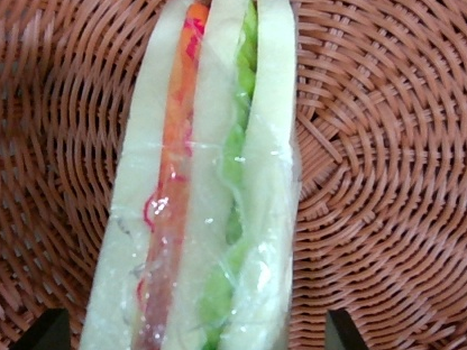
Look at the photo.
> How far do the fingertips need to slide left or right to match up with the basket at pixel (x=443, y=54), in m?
Right: 0.09m.
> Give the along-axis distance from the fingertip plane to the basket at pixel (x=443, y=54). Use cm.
Around 2cm.
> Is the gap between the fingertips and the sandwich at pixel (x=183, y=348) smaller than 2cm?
Nope.
